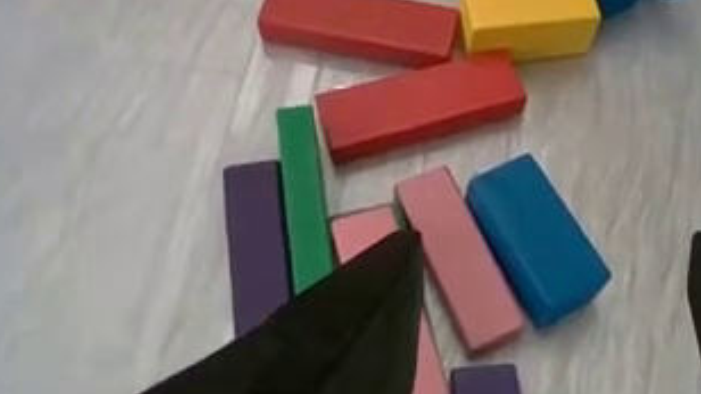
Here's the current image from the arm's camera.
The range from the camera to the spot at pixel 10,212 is 325 millimetres.
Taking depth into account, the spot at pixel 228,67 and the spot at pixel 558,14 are 154 millimetres apart.
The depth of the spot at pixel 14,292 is 310 millimetres.
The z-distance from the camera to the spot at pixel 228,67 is 351 millimetres.
